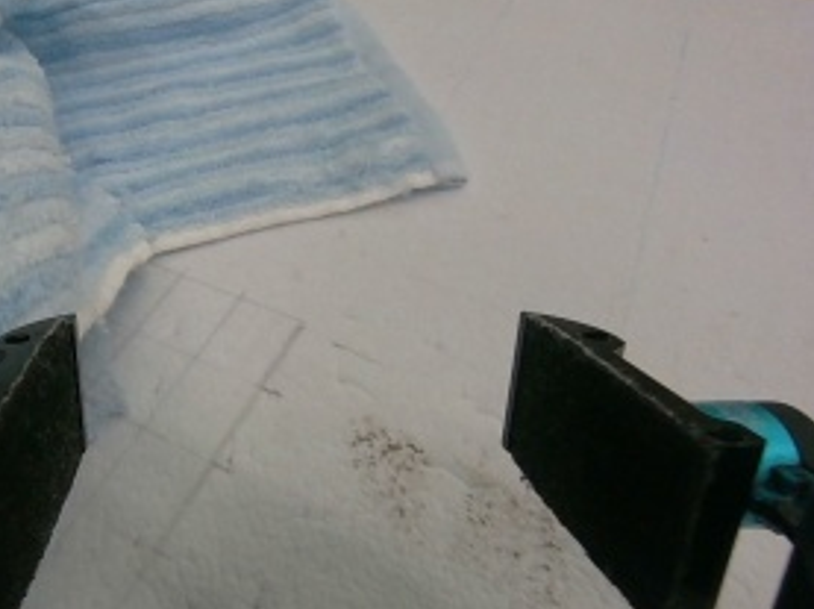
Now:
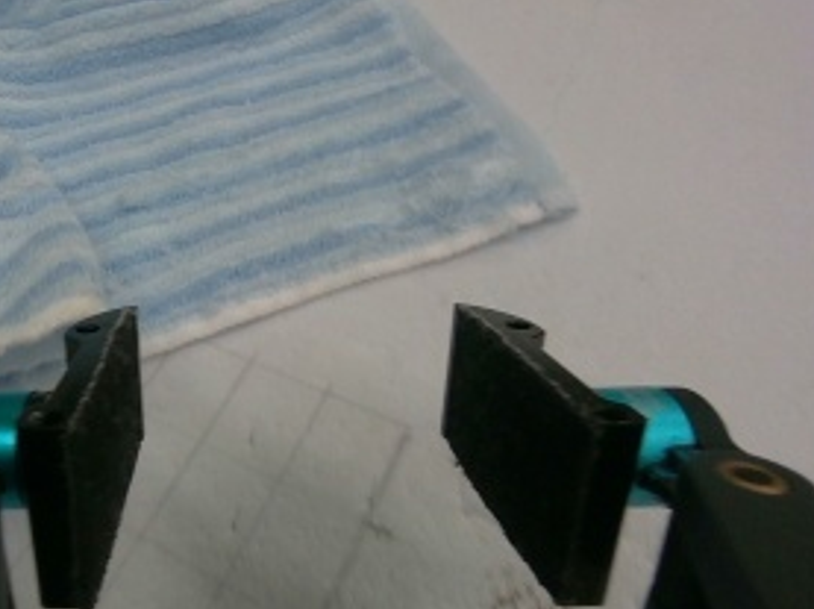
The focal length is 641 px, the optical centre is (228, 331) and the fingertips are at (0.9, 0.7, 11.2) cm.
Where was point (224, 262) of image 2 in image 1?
[167, 202]
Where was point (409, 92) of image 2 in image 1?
[345, 83]
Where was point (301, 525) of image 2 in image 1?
[209, 388]
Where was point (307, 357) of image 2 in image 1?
[226, 273]
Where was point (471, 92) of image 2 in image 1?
[395, 86]
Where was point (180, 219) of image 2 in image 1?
[138, 170]
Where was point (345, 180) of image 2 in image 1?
[278, 147]
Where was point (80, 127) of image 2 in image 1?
[68, 98]
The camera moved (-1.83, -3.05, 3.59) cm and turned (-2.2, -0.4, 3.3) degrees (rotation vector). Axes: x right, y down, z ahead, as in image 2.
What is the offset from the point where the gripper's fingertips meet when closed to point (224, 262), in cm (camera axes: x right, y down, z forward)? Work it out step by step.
Same point in image 1: (167, 202)
Lens distortion: small
With the camera's turn undone = (167, 202) rotated by (2.2, 0.4, -3.3) degrees = (163, 180)
Parallax in y = 180 - 262 = -82 px
Pixels from centre = 180 - 331 = -151 px
Depth = (focal length * move down - pixels from centre * move ahead) / parallax = (641 * (-3.05) - (-151) * 3.59) / (-82) = (-1955.05 - (-542.09)) / (-82) = -1412.96 / (-82) = 17.2 cm
Right of the camera = (x - centre x) * depth / focal length = (224 - 228) * 17.2 / 641 = -0.1 cm
Down from the camera = (y - centre y) * depth / focal length = (262 - 331) * 17.2 / 641 = -1.9 cm
Offset = (right, down, depth) - fingertips = (-0.1, -1.9, 17.2) - (0.9, 0.7, 11.2) = (-1.0, -2.6, 6.0) cm
Between the fingers? no
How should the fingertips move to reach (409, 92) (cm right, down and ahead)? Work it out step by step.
Same point in image 1: (345, 83)
Lens distortion: small
With the camera's turn undone = (345, 83) rotated by (2.2, 0.4, -3.3) degrees = (336, 47)
Parallax in x = 336 - 409 = -73 px
Pixels from centre = 336 - 228 = 108 px
Depth = (focal length * move right - pixels from centre * move ahead) / parallax = (641 * (-1.83) - 108 * 3.59) / (-73) = (-1173.03 - 387.72) / (-73) = -1560.75 / (-73) = 21.4 cm
Right of the camera = (x - centre x) * depth / focal length = (409 - 228) * 21.4 / 641 = 6.0 cm
Down from the camera = (y - centre y) * depth / focal length = (92 - 331) * 21.4 / 641 = -8.0 cm
Offset = (right, down, depth) - fingertips = (6.0, -8.0, 21.4) - (0.9, 0.7, 11.2) = (5.1, -8.7, 10.2) cm
Between the fingers? no
